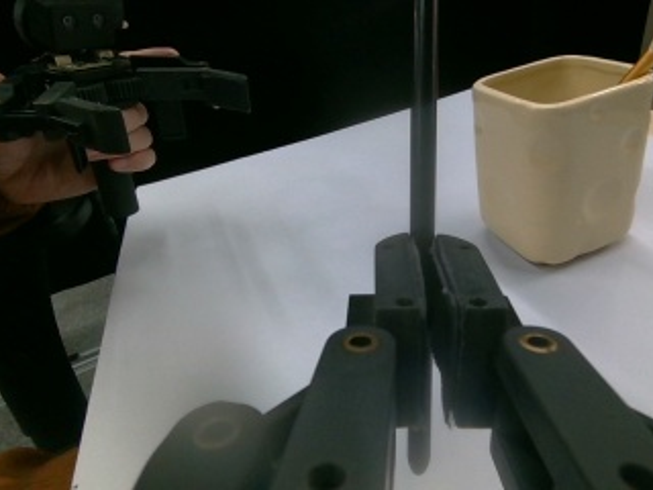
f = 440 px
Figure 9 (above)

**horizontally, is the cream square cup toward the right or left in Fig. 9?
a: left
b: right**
b

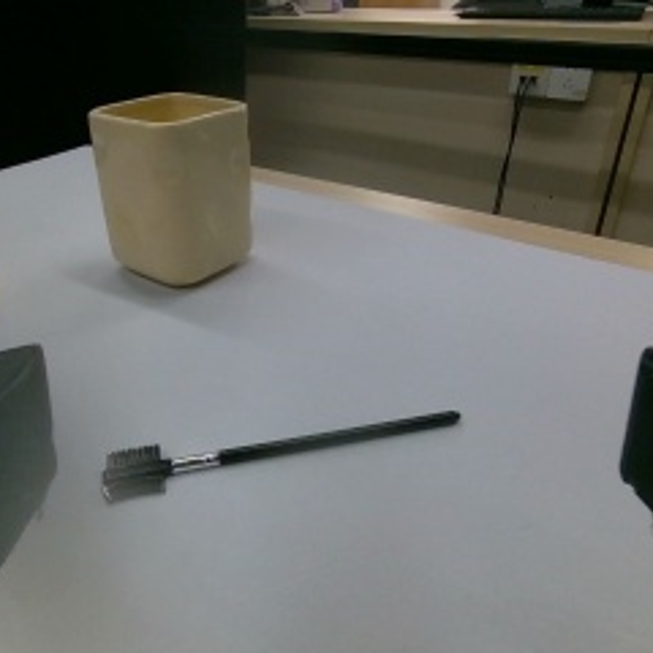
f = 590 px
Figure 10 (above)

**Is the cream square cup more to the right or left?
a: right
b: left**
b

